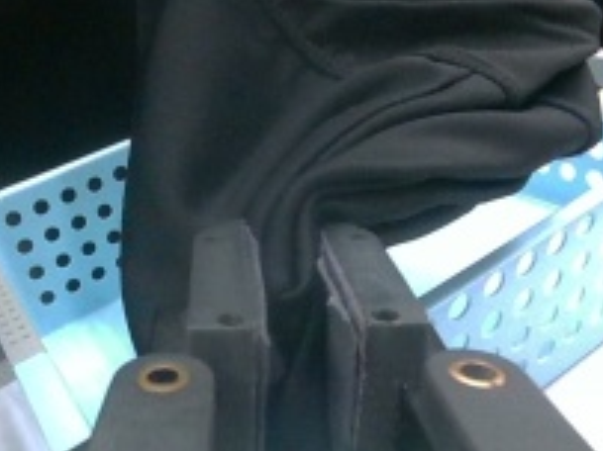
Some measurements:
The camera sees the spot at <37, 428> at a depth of 27.4 cm.
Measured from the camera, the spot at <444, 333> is 19.4 cm away.
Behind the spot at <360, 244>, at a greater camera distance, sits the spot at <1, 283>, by 12.9 cm.
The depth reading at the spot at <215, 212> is 11.8 cm.
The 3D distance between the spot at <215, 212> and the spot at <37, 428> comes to 20.9 cm.
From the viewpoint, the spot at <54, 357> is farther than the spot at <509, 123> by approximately 18.5 cm.
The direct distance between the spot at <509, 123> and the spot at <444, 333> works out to 8.4 cm.
